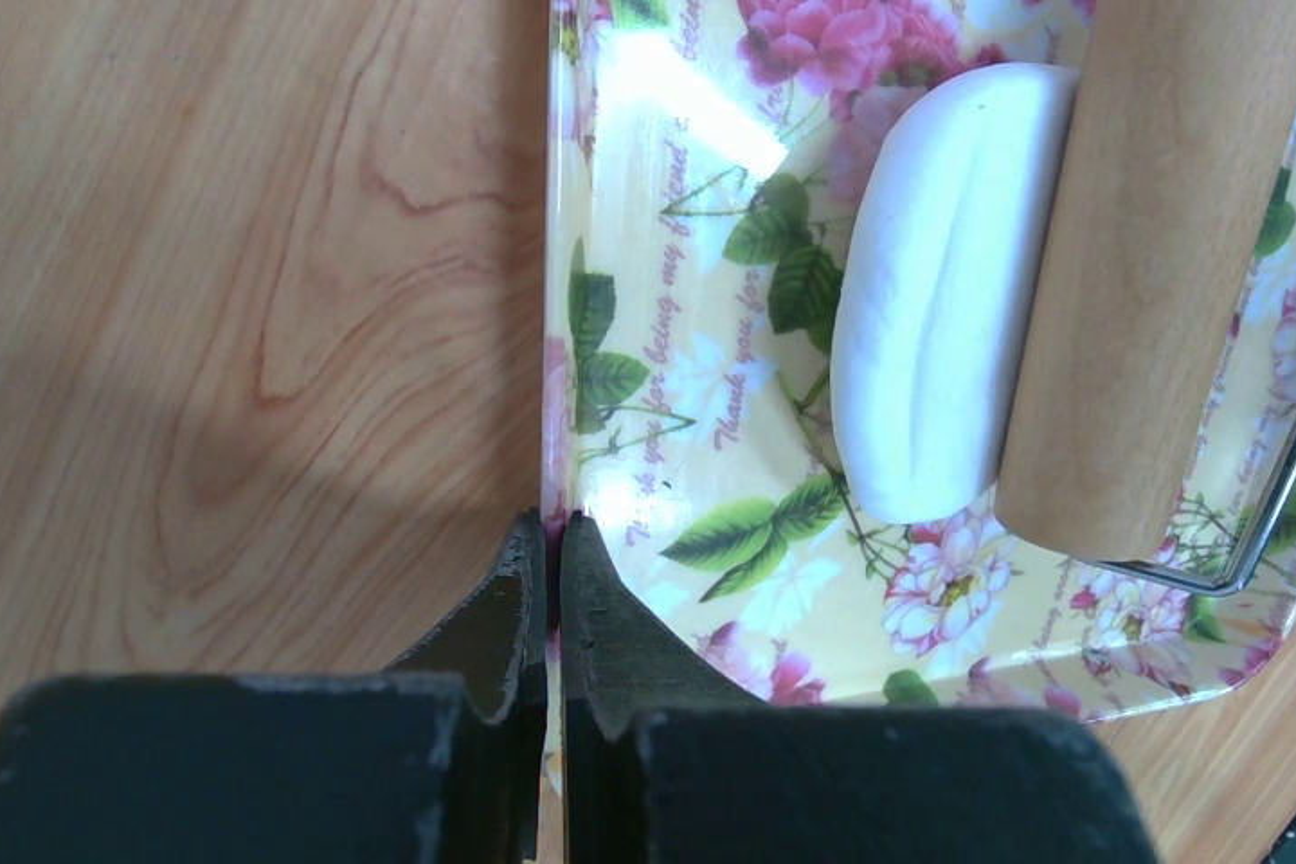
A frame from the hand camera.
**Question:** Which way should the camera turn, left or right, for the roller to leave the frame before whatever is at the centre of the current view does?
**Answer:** Left

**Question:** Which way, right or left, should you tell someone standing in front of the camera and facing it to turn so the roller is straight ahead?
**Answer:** Left

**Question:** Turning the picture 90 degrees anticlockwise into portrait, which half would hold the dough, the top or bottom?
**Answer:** Top

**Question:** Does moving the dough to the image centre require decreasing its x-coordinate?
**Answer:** Yes

